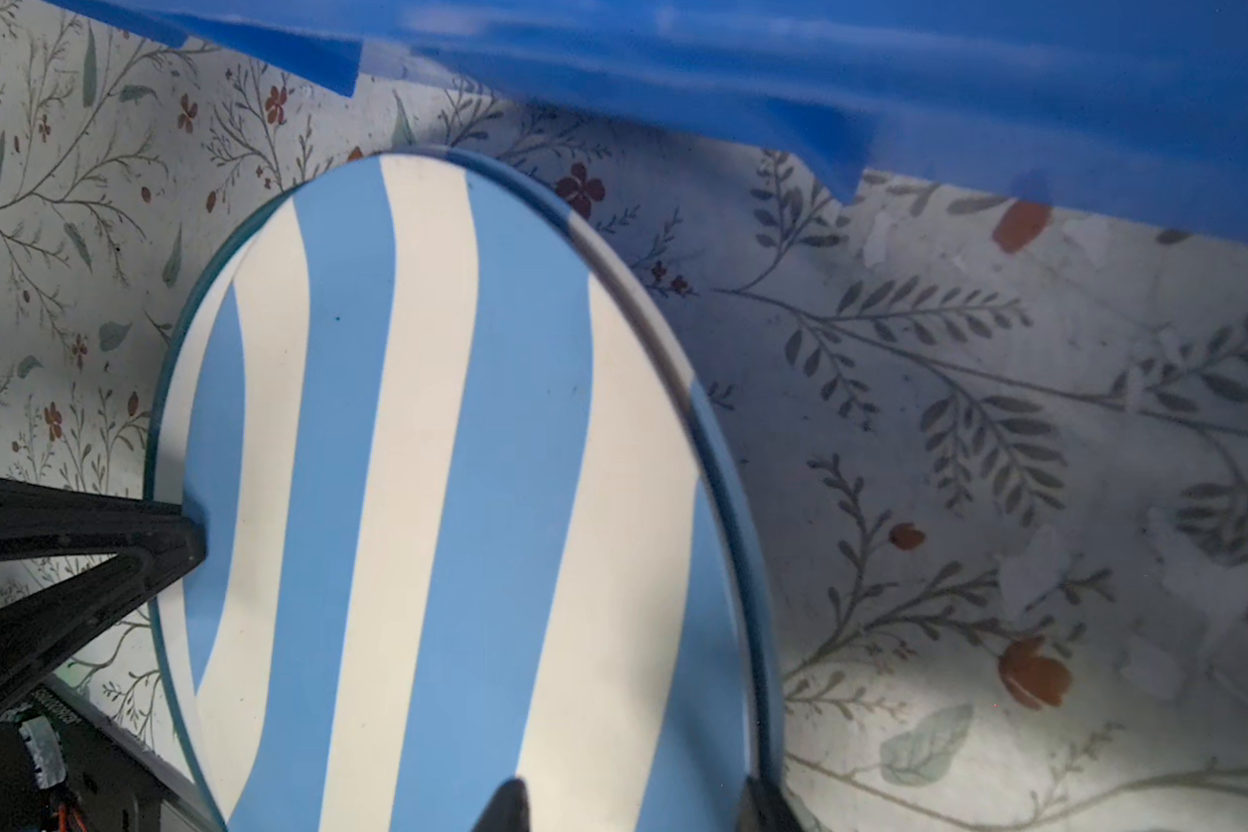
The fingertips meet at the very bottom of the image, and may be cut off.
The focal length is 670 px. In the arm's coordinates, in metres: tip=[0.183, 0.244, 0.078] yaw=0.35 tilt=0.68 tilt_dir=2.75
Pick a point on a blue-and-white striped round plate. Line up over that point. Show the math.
Blue-and-white striped round plate: at (471, 604)
Going straight down, the gripper lands at: (695, 755)
Gap right in the picture ≈ -0.058 m
Gap up in the picture ≈ 0.015 m
Picture right, in the arm's axes = (cos(yaw), sin(yaw)) = (cos(0.35), sin(0.35)) = (0.939, 0.343)
Picture up, in the arm's axes = (-sin(yaw), cos(yaw)) = (-0.343, 0.939)
Move = gap right × picture right + gap up × picture up = -0.058 × (0.939, 0.343) + 0.015 × (-0.343, 0.939) = (-0.060, -0.006) m
Goal = tip + move = (0.183, 0.244) + (-0.060, -0.006) = (0.123, 0.238) m
Distance to move = √((-0.060)² + (-0.006)²) = 0.060 m
Lined up to begin with (within 0.02 m)? 0.060 ≥ 0.02, so no
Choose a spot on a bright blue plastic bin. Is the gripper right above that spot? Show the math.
Bright blue plastic bin: at (835, 4)
Going straight down, the gripper lands at: (695, 755)
Gap right in the picture ≈ 0.035 m
Gap up in the picture ≈ 0.080 m
Picture right, in the arm's axes = (cos(yaw), sin(yaw)) = (cos(0.35), sin(0.35)) = (0.939, 0.343)
Picture up, in the arm's axes = (-sin(yaw), cos(yaw)) = (-0.343, 0.939)
Move = gap right × picture right + gap up × picture up = 0.035 × (0.939, 0.343) + 0.080 × (-0.343, 0.939) = (0.005, 0.087) m
Goal = tip + move = (0.183, 0.244) + (0.005, 0.087) = (0.188, 0.331) m
Distance to move = √(0.005² + 0.087²) = 0.087 m
Lined up (within 0.02 m)? 0.087 ≥ 0.02, so no
